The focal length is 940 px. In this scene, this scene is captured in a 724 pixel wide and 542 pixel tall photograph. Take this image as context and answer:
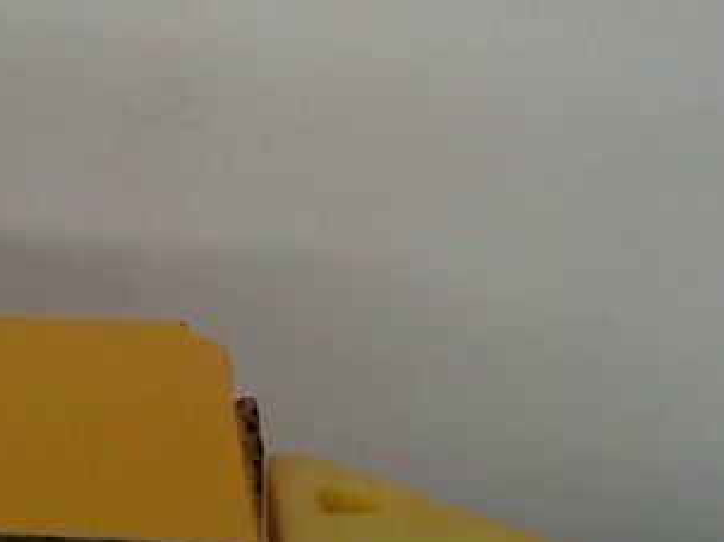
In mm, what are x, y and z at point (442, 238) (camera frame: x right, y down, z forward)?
(19, -8, 236)

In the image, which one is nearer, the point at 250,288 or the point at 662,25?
the point at 250,288

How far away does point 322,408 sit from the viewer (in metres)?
0.211

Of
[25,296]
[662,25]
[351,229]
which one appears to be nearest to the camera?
[25,296]

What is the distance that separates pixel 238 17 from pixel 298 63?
22 millimetres

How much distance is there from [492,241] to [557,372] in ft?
0.115

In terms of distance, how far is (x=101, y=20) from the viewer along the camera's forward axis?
0.798ft

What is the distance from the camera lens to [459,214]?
24.0 centimetres

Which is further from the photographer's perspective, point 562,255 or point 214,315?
point 562,255

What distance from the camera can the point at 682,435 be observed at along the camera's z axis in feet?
0.745

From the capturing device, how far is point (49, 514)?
0.230 ft

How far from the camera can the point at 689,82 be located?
0.277 metres

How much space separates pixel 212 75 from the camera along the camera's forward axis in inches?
9.57

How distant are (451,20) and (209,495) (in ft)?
0.714

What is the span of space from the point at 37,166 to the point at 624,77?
16.4 cm

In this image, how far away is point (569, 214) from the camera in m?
0.248

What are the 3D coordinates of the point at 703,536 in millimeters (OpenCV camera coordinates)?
(71, 55, 218)

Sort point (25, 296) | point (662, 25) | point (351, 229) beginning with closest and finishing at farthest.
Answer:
point (25, 296), point (351, 229), point (662, 25)

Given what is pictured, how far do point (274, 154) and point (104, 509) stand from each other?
0.564ft

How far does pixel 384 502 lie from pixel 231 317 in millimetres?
134

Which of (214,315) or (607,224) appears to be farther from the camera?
(607,224)

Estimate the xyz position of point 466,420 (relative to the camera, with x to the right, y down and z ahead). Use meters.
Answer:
(0.022, 0.032, 0.217)

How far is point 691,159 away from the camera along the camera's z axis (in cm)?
26.4
